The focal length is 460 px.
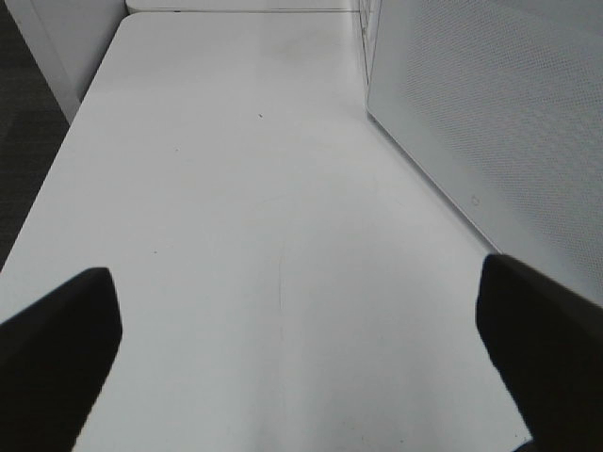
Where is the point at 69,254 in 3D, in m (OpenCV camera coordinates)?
(-0.209, 0.045, 0.426)

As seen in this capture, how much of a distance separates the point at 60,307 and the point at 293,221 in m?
0.35

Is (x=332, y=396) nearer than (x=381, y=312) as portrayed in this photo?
Yes

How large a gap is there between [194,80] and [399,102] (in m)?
0.27

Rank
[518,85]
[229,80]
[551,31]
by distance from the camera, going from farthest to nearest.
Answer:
[229,80] → [518,85] → [551,31]

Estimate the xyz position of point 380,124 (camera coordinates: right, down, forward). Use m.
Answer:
(0.092, -0.092, 0.530)

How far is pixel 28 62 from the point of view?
190.4cm

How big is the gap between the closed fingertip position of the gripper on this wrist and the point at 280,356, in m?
0.26

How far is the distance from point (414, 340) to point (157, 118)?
1.242 ft

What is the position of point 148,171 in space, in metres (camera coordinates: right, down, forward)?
(-0.160, -0.035, 0.493)

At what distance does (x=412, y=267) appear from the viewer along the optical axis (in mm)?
410

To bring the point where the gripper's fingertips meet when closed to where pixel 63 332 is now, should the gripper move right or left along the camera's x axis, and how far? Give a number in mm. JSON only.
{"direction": "left", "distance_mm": 48}

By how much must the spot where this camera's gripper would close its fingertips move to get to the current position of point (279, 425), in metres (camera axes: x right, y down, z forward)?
(-0.014, 0.123, 0.208)

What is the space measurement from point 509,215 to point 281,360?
0.22 m

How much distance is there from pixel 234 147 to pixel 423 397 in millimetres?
315

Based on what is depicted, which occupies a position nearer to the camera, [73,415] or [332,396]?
[73,415]

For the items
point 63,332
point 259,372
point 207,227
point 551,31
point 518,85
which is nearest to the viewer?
point 63,332

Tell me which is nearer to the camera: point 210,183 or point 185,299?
point 185,299

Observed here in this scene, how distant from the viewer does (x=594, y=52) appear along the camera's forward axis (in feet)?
0.88

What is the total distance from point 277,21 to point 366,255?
0.43 meters

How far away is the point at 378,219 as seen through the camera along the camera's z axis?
0.45 meters

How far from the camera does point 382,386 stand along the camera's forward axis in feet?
1.13

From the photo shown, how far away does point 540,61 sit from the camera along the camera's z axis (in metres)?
0.30

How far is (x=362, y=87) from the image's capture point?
58.3 cm

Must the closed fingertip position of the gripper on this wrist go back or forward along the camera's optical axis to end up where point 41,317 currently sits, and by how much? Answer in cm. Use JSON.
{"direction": "back", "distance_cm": 2.9}

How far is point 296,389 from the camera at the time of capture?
1.128 feet

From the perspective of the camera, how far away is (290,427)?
328mm
